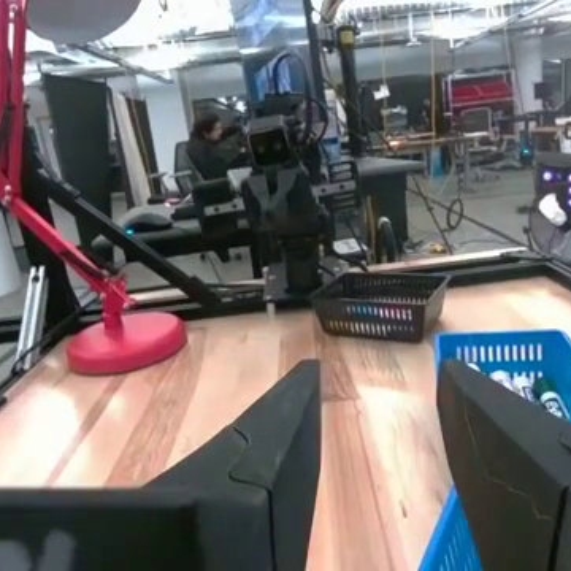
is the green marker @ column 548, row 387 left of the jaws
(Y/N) N
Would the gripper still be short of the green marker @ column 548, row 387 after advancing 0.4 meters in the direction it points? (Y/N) N
